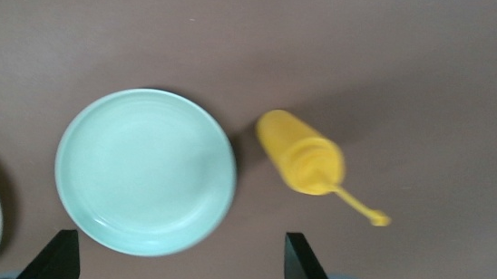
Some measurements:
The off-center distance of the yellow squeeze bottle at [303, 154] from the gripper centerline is 8.4 cm right.
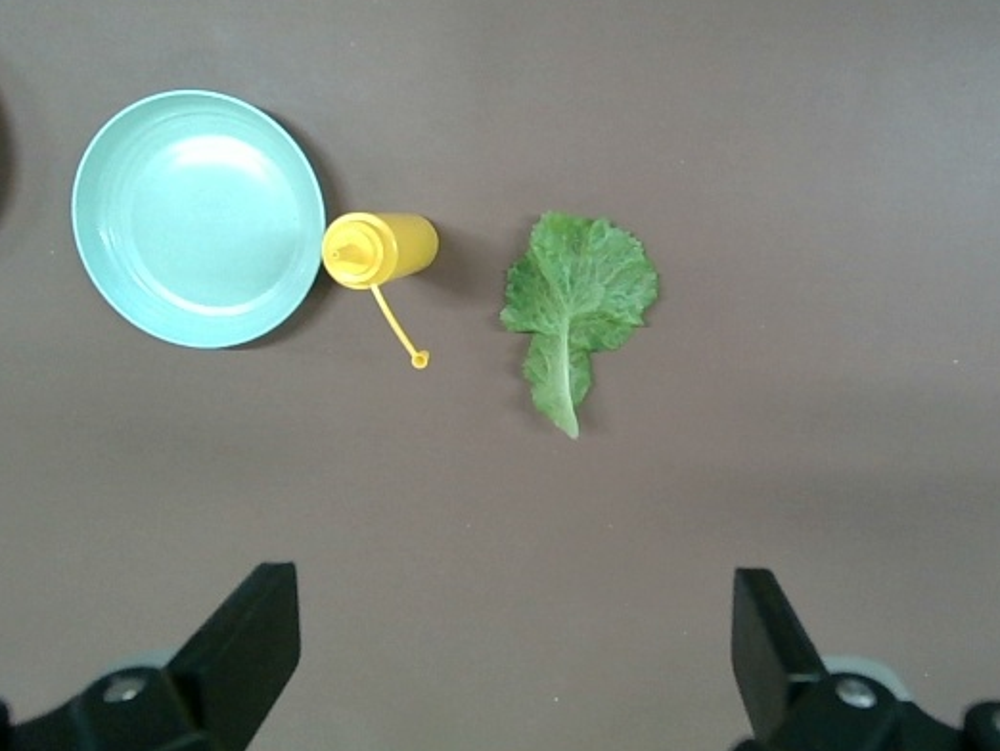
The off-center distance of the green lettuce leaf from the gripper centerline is 1.9 cm right.
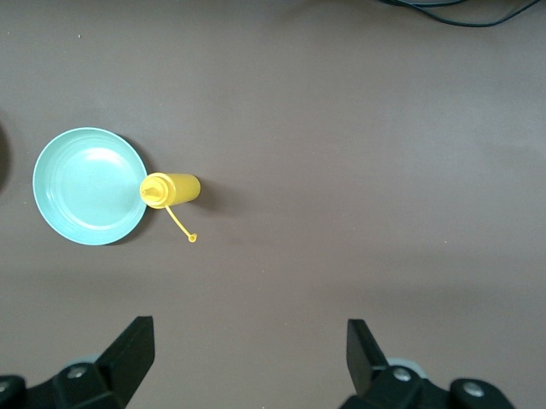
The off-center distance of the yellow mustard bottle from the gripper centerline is 12.4 cm left.
